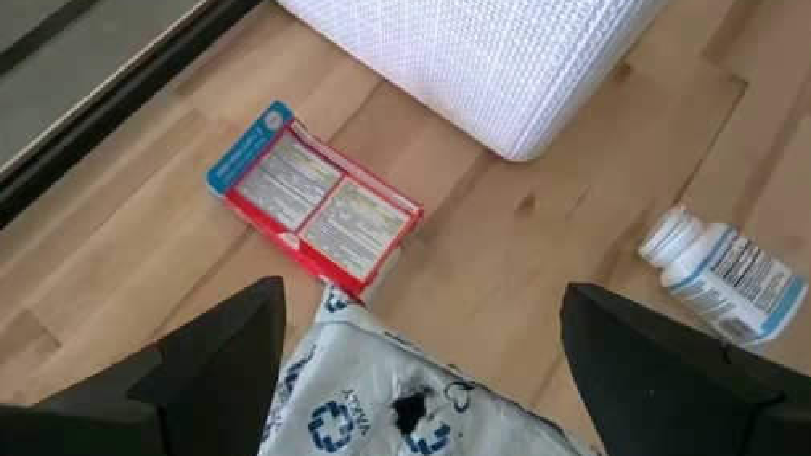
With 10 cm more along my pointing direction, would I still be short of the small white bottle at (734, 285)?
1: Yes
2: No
1
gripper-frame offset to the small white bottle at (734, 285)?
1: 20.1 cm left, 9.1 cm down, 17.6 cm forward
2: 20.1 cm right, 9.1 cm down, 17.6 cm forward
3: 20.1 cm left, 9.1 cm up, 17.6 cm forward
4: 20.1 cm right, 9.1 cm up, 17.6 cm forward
2
